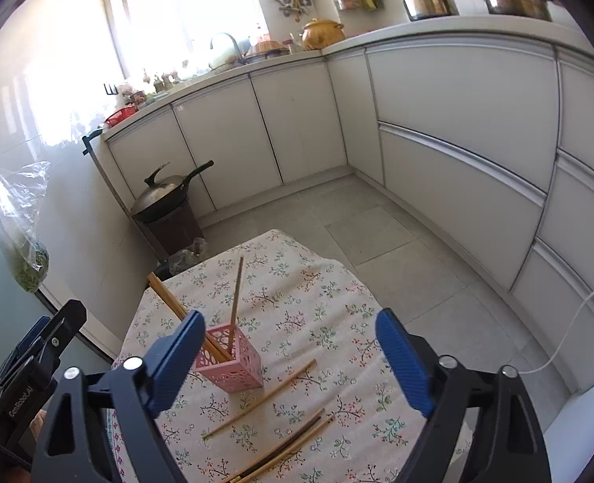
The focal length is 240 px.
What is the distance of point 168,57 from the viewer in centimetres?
118.6

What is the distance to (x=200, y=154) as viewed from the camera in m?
1.13

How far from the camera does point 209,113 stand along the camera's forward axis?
1.03m

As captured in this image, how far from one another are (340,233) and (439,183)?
48.9cm

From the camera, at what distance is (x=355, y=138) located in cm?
116.3

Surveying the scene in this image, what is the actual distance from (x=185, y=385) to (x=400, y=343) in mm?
450

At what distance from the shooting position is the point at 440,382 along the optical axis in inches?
2.42

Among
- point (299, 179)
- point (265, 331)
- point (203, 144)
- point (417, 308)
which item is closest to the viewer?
point (265, 331)

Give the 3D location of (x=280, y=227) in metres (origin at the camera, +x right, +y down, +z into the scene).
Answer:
(-0.084, -0.072, 1.207)

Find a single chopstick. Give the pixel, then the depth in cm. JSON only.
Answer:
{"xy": [260, 400], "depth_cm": 32.7}

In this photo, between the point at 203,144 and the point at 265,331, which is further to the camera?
the point at 203,144

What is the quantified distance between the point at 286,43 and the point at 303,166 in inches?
36.95

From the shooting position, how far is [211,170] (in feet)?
3.92

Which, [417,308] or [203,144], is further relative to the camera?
[203,144]

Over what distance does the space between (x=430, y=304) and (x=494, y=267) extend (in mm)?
241

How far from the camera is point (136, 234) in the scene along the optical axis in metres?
1.05

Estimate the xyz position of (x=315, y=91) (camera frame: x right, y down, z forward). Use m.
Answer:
(0.104, -0.791, 1.107)

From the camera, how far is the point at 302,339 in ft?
1.33
